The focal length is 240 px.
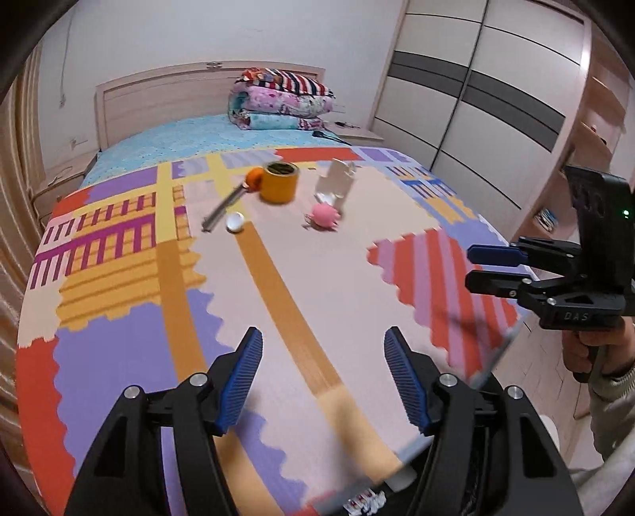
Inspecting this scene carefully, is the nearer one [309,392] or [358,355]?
[309,392]

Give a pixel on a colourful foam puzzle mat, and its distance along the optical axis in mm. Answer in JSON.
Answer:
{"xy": [337, 278], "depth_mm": 242}

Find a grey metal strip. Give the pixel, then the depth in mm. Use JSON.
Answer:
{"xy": [222, 208], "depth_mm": 269}

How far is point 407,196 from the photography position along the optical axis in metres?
0.403

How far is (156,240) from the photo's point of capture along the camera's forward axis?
0.219 meters

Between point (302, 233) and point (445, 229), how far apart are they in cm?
24.0

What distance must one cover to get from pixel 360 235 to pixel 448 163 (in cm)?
182.4

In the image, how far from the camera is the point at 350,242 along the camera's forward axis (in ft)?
0.922

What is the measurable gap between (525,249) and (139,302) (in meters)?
0.354

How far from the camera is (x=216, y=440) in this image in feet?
0.401

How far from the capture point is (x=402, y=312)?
230 millimetres

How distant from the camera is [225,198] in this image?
278 millimetres

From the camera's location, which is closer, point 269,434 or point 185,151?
point 269,434

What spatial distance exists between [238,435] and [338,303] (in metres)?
0.142

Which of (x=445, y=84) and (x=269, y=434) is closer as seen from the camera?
(x=269, y=434)

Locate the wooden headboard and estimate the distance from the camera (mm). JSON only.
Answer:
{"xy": [159, 95], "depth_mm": 1059}

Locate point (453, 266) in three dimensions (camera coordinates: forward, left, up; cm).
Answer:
(29.9, -17.6, 0.7)

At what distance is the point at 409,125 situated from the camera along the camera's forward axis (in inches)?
70.15

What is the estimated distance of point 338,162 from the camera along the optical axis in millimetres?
298

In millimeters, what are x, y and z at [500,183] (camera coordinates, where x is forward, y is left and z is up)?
(1311, -1247, 623)
